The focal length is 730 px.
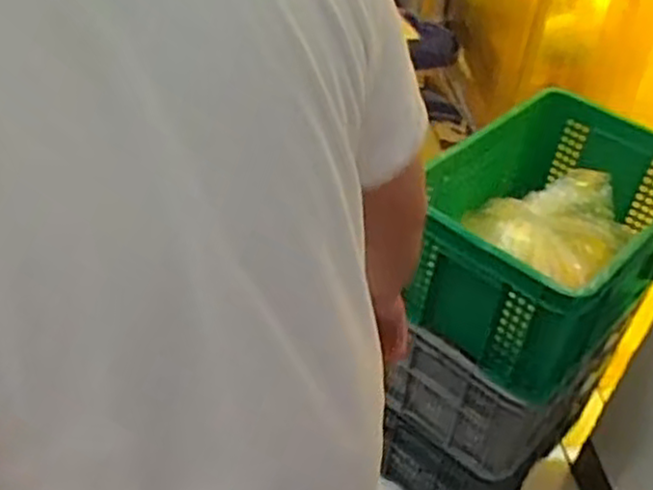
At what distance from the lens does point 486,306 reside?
1129 mm

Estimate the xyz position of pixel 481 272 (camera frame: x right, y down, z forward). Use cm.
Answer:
(23.0, 4.1, 109.1)

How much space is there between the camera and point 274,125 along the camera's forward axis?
1.487ft

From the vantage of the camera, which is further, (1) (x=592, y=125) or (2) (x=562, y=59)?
(2) (x=562, y=59)

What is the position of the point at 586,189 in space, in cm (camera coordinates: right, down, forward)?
(45.3, -9.7, 128.1)

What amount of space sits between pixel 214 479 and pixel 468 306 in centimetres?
68.6

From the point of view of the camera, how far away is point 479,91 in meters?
2.337

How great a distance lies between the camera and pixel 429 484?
57.14 inches

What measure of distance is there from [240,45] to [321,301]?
199 mm

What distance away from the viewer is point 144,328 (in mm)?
461

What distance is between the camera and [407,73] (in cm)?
57.7

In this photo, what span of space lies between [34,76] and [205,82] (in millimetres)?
95

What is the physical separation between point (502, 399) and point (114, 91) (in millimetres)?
957

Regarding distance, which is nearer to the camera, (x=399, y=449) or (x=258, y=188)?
(x=258, y=188)

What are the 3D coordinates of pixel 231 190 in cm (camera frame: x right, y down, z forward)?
(-5.9, -3.3, 44.9)

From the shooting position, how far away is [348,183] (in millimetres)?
523

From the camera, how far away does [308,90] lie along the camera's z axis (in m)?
0.456

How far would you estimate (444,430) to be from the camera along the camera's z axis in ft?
4.428

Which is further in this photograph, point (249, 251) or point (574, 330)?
point (574, 330)

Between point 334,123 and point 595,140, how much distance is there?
39.95 inches

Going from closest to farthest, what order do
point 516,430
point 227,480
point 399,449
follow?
1. point 227,480
2. point 516,430
3. point 399,449

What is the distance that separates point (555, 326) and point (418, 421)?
1.333 ft

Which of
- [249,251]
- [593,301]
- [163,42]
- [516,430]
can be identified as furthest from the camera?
[516,430]
